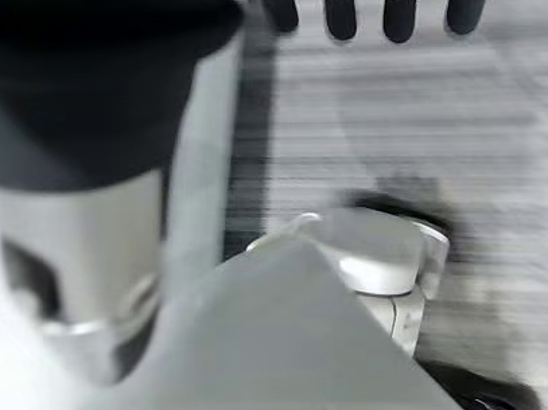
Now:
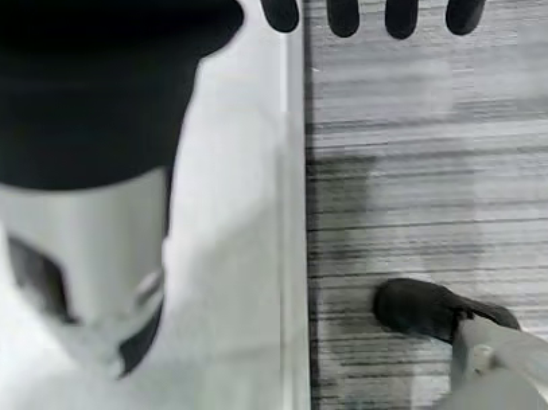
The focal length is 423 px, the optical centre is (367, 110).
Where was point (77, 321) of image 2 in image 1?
on the gripper
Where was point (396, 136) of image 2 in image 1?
[354, 58]
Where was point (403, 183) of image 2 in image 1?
[355, 99]
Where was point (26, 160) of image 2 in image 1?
on the gripper
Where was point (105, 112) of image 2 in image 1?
on the gripper
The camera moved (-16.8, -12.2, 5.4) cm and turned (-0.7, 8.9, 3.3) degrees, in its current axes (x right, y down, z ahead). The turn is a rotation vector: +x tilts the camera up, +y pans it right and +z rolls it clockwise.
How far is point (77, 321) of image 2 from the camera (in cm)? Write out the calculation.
In image 1: it moves with the camera, so can't triangulate
Depth by eye ≈ 8.0 cm
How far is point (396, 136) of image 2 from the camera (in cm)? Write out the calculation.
In image 1: (354, 58)
Lens distortion: small
Corrected for the turn = (354, 58) rotated by (0.7, -8.9, -3.3) degrees = (284, 55)
Parallax in x = 284 - 396 = -112 px
Pixels from centre = 284 - 367 = -83 px
Depth = (focal length × move right - pixels from centre × move ahead) / parallax = (423 × (-16.8) - (-83) × 5.4) / (-112) = (-7106.4 - (-448.2)) / (-112) = -6658.2 / (-112) = 59.4 cm
